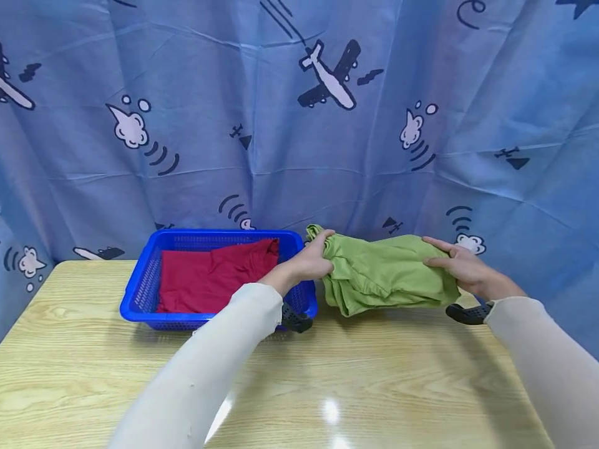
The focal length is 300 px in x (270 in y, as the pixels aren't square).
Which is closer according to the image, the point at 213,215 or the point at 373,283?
the point at 373,283

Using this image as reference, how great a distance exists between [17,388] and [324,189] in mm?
703

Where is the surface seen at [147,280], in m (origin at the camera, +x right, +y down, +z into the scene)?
(-0.315, 0.128, 0.581)

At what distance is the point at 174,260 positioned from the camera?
2.159 ft

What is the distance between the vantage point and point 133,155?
0.569m

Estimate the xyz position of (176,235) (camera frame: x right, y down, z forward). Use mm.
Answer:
(-294, 31, 683)

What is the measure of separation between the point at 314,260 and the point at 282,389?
25.9cm

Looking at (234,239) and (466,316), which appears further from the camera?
(234,239)

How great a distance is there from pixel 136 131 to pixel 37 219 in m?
0.354

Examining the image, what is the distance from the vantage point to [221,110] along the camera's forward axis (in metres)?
0.560

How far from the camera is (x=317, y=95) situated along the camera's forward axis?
1.934 feet

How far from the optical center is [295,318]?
16.54 inches

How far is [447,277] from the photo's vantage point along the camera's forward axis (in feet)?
1.958

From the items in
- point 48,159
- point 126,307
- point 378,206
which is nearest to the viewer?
point 126,307

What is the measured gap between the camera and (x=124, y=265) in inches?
27.88

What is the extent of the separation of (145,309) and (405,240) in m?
0.546

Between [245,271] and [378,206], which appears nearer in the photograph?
[245,271]

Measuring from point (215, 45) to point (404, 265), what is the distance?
560mm

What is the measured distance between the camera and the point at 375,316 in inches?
26.80

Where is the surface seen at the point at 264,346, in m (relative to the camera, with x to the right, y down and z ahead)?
(-0.071, 0.267, 0.586)

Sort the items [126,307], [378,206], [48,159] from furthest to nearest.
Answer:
[378,206]
[48,159]
[126,307]

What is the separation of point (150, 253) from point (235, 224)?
0.688 ft

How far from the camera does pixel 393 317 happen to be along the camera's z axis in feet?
2.229
